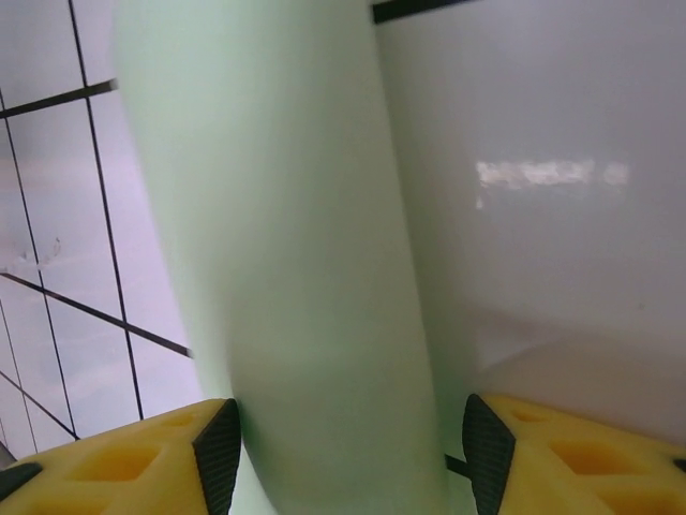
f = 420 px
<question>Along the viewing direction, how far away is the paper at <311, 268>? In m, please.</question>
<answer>Its depth is about 0.086 meters.</answer>
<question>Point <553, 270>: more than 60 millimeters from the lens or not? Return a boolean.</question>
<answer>true</answer>
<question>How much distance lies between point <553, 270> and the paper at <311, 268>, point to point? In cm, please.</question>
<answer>The distance is about 4.6 centimeters.</answer>
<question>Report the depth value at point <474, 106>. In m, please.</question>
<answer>It's roughly 0.079 meters from the lens.</answer>
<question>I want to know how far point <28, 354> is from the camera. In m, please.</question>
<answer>0.300 meters from the camera.</answer>
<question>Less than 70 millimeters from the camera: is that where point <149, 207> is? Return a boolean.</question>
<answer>false</answer>
